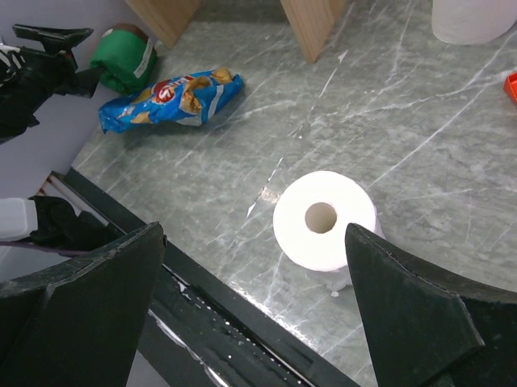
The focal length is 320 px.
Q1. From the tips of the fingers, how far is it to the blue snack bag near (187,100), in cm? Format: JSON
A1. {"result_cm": 39.8}

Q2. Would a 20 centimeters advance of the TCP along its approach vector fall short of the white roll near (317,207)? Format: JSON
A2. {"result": false}

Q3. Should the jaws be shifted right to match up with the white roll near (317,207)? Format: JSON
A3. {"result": true}

